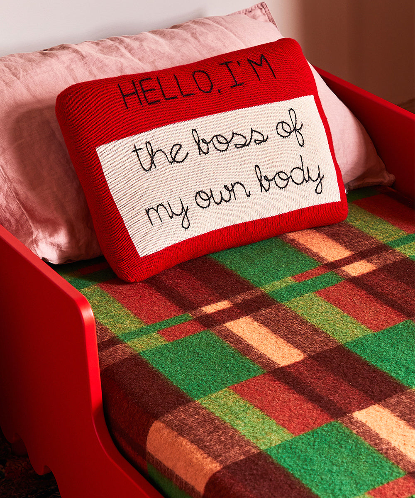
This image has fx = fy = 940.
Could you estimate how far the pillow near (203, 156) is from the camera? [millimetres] 1539 millimetres
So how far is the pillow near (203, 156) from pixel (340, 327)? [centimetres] 36.1 centimetres
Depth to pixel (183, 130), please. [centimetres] 153.5 centimetres
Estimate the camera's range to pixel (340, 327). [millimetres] 1426 millimetres
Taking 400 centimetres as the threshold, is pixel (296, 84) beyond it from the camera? no
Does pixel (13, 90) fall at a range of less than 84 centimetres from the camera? no
